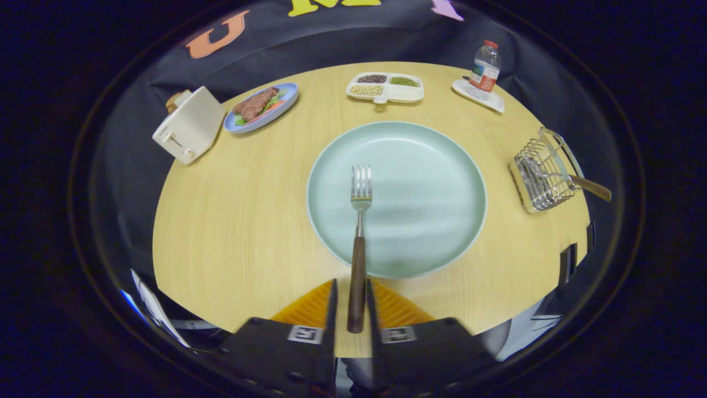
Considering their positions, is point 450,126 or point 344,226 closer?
point 344,226

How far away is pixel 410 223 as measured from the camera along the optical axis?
185 millimetres

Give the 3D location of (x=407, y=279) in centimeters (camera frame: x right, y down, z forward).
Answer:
(5.0, 8.9, 16.2)

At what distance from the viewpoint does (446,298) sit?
0.478 feet

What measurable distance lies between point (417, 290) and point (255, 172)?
0.289 metres

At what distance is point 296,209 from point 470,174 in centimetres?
22.0

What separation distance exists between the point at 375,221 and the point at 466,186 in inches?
4.81

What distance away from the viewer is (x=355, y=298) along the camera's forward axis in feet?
0.403

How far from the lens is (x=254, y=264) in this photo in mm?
181

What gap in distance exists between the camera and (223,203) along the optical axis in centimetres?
22.6

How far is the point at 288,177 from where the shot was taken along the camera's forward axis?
0.233 meters

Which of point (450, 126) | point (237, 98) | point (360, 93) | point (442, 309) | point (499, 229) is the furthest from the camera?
point (237, 98)

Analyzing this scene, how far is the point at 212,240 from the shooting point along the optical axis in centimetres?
19.9

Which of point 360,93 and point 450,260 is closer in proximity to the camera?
point 450,260

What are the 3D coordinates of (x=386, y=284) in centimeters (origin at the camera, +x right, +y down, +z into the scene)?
(2.8, 9.6, 16.3)

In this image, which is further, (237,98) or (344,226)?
(237,98)

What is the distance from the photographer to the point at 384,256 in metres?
0.170

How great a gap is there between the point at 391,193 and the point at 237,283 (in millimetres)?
241

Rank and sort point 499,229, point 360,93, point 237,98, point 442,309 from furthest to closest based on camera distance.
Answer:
point 237,98
point 360,93
point 499,229
point 442,309

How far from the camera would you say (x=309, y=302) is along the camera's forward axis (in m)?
0.102

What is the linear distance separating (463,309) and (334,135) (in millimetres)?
328

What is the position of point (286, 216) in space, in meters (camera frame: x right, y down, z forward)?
(-0.089, 0.019, 0.207)

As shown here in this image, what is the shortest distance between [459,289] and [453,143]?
8.00 inches
